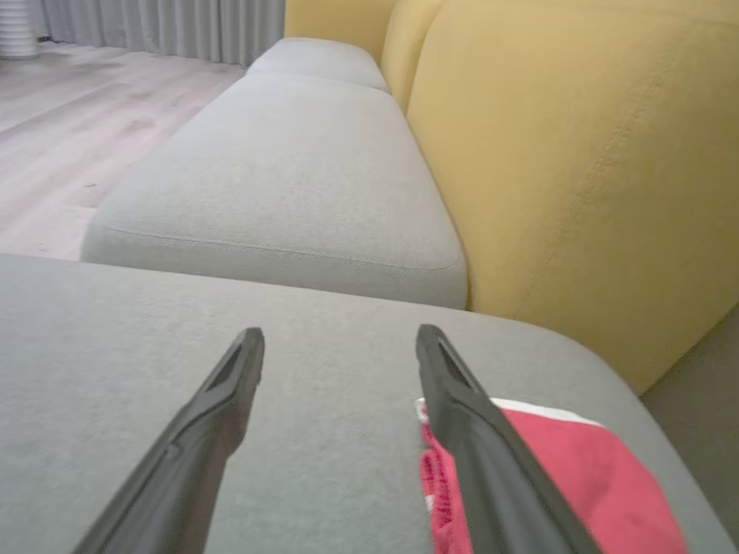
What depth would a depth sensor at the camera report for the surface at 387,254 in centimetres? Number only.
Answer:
52.5
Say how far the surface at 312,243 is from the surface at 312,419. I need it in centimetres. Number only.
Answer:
29.7
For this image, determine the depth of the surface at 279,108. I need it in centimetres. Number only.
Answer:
91.4
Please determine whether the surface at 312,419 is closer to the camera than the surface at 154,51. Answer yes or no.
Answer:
yes
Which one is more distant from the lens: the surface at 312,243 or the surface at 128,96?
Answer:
surface at 128,96
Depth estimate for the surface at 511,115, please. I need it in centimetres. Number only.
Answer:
57.3
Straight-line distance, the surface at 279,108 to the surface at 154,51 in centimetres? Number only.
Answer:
305.6
